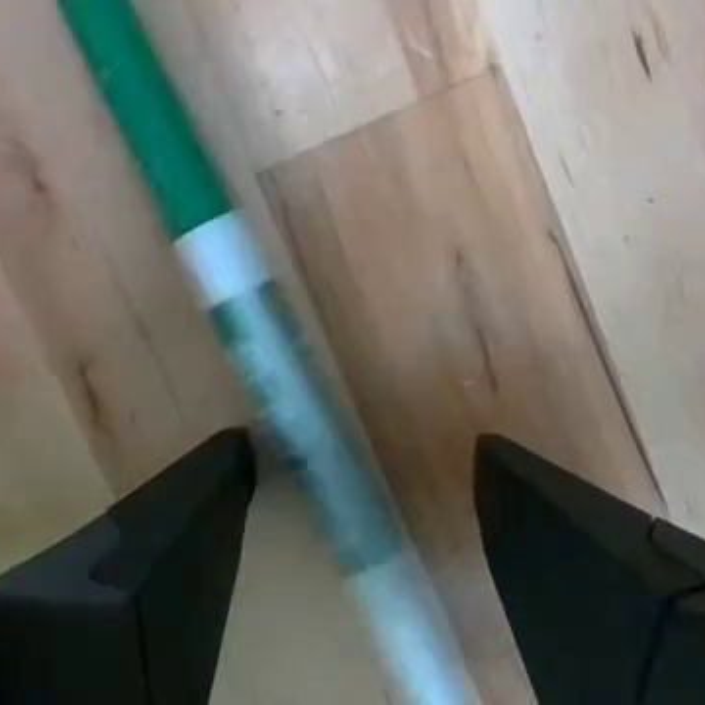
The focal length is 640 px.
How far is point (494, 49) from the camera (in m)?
0.087
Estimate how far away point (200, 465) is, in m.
0.090
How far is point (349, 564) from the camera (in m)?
0.096
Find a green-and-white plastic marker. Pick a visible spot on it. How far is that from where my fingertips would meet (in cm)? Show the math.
Where the fingertips would meet: pixel (370, 469), depth ≈ 11.0 cm
Green-and-white plastic marker: pixel (247, 353), depth ≈ 9.0 cm
Ahead = object depth − fingertip depth = 9.0 − 11.0 = -2.0 cm
Right of the fingertips ≈ -1.9 cm
Down from the fingertips ≈ -2.0 cm
Straight-line distance = √(ahead² + right² + down²) = √((-2.0)² + (-1.9)² + (-2.0)²) = 3.4 cm
